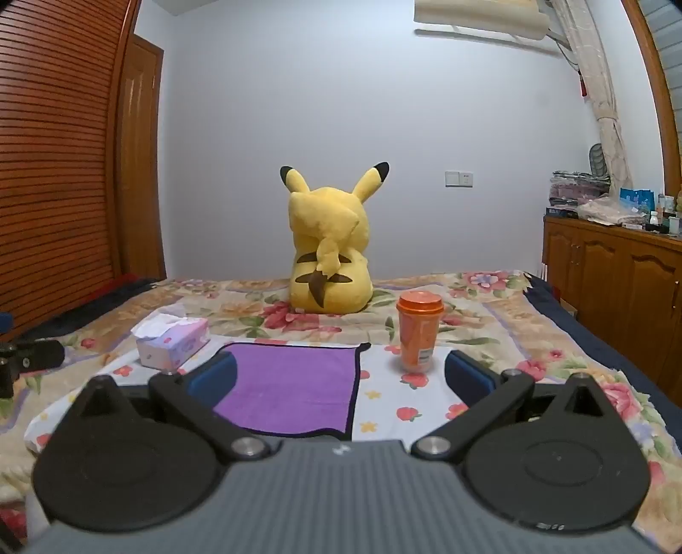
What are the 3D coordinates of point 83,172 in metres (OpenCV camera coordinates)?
(-0.873, -0.360, 0.740)

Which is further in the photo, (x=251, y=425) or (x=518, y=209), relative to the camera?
(x=518, y=209)

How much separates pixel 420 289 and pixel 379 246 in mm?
845

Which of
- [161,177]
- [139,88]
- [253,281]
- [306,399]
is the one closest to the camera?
[306,399]

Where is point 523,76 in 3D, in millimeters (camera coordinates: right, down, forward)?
(1150, -1312, 1466)

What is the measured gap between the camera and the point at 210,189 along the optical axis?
1.846 m

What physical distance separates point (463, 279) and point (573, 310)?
0.842 m

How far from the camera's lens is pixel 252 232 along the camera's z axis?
1.893m

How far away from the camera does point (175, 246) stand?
1.967 m

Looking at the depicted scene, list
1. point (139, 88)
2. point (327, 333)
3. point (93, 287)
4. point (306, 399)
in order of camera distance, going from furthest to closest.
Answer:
point (139, 88), point (93, 287), point (327, 333), point (306, 399)

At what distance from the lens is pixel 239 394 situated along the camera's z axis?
0.459 metres

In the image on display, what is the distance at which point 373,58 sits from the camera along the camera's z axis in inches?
61.58

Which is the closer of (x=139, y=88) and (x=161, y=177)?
(x=139, y=88)

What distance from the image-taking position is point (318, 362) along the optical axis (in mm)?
572

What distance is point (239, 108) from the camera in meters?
1.703

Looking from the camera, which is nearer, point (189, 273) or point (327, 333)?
point (327, 333)

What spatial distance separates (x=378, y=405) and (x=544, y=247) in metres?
1.799

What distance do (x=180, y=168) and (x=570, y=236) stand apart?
242.9cm

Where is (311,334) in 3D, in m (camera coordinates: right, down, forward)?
(-0.077, 0.128, 0.741)

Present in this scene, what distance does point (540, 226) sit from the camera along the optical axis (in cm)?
169.4

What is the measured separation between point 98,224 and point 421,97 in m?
1.758

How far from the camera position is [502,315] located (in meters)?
0.807

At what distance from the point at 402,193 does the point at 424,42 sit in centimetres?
101.8
